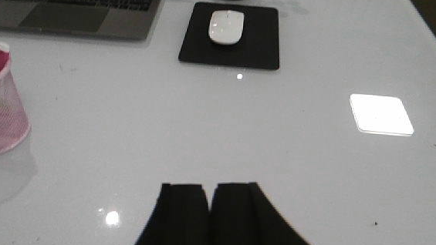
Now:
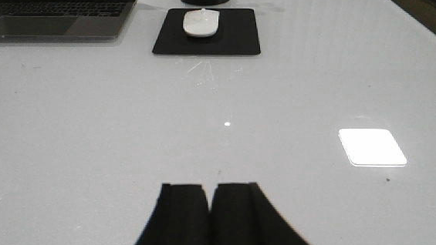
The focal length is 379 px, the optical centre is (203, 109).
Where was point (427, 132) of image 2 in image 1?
[419, 174]
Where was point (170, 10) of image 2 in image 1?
[196, 4]
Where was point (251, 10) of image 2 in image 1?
[276, 10]
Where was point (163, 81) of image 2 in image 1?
[188, 95]
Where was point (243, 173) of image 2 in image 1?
hidden
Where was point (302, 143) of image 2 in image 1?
[307, 177]
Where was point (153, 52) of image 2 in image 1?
[179, 58]
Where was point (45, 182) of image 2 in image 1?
[88, 199]
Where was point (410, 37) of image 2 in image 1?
[426, 58]
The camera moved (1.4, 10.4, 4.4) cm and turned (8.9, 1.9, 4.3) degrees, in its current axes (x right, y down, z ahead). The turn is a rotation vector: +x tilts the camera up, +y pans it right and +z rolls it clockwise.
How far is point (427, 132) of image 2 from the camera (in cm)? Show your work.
In image 1: (419, 174)
Lens distortion: small
With the camera's turn undone = (419, 174) rotated by (-8.9, -1.9, -4.3) degrees = (417, 218)
Shift in y = 218 - 132 = 86 px
Pixels from centre = 218 - 109 = 109 px
Depth = (focal length * move down - pixels from centre * move ahead) / shift = (379 * 10.4 - 109 * 4.4) / 86 = (3941.6 - 479.6) / 86 = 3462 / 86 = 40.3 cm
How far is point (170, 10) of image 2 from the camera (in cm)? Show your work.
In image 1: (196, 4)
Lens distortion: small
With the camera's turn undone = (196, 4) rotated by (-8.9, -1.9, -4.3) degrees = (178, 66)
Shift in y = 66 - 10 = 56 px
Pixels from centre = 66 - 109 = -43 px
Depth = (focal length * move down - pixels from centre * move ahead) / shift = (379 * 10.4 - (-43) * 4.4) / 56 = (3941.6 - (-189.2)) / 56 = 4130.8 / 56 = 73.8 cm
